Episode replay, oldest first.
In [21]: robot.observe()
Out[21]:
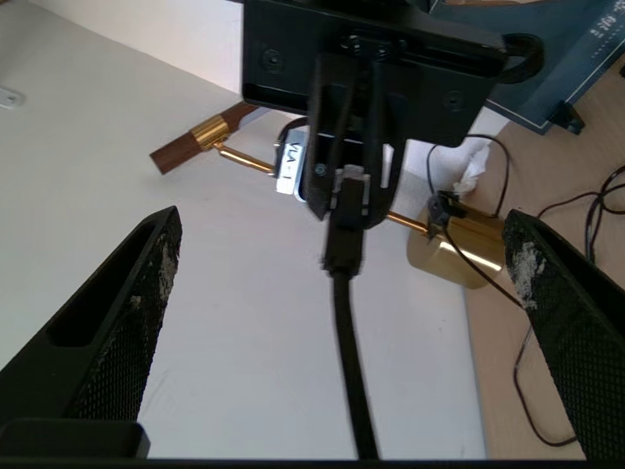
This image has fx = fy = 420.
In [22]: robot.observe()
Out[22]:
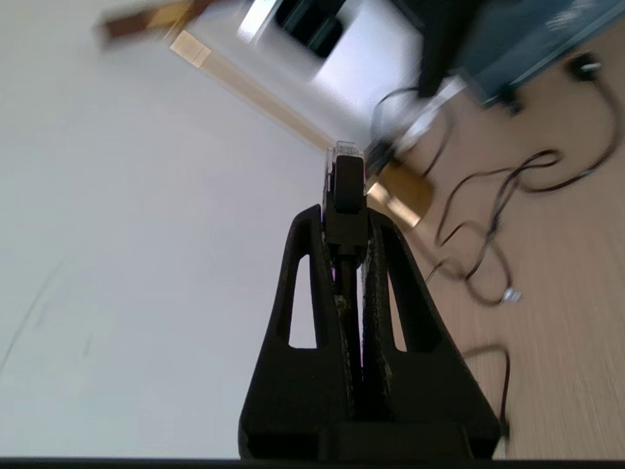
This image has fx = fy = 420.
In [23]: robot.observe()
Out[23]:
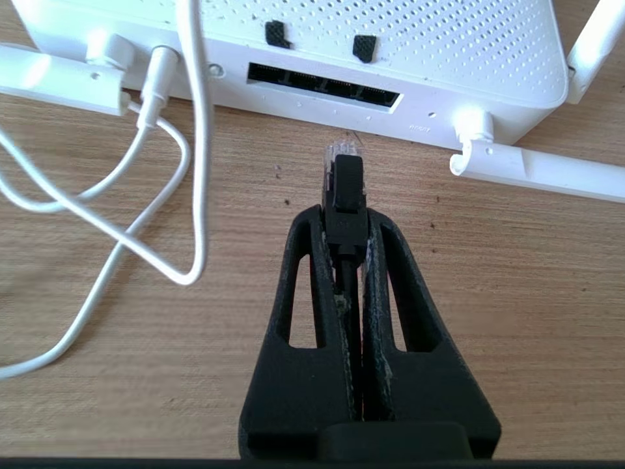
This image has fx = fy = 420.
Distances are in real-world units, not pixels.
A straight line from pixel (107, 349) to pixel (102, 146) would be 6.9 centimeters long.
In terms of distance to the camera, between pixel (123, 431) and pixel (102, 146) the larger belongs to pixel (102, 146).
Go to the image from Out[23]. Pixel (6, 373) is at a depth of 11.5 centimeters.
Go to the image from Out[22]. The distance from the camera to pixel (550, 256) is 43.5 centimeters.
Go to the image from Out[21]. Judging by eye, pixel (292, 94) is 18.8 centimeters from the camera.
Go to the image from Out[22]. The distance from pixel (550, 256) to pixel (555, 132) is 18.2 centimeters.
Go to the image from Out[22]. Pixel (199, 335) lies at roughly 43.9 centimeters from the camera.
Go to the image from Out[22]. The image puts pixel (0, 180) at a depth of 38.4 centimeters.
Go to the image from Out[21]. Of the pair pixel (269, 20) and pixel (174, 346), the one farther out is pixel (174, 346).
